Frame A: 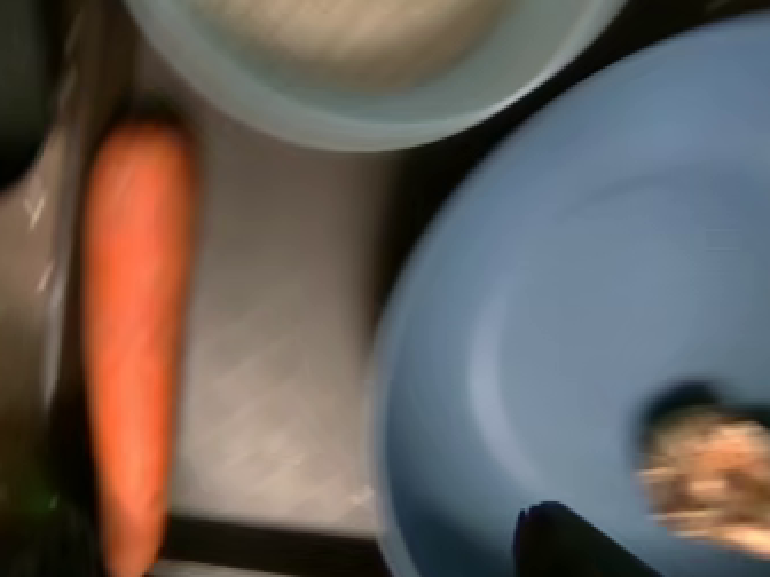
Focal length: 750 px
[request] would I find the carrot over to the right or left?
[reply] left
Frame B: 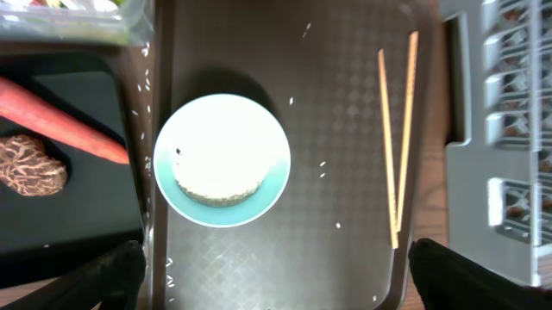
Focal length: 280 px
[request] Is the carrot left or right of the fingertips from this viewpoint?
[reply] left
